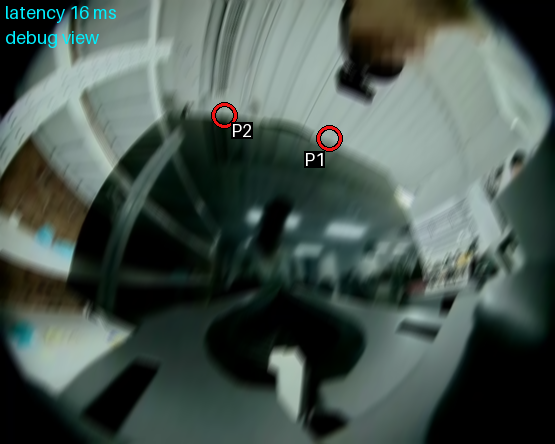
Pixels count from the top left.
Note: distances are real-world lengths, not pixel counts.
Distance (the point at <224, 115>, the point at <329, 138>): 1.43 meters
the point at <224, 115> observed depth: 1.34 meters
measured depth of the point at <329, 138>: 1.55 meters
